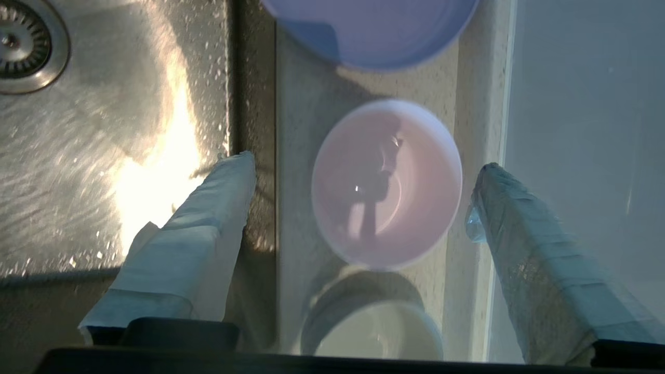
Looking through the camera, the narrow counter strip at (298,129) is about 27 centimeters away.
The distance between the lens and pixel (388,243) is 29 centimeters.
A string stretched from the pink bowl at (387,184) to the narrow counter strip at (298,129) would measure 9 centimeters.
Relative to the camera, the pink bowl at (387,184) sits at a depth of 30 centimeters.
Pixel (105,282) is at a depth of 40 centimeters.
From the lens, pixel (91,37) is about 40 centimeters away.
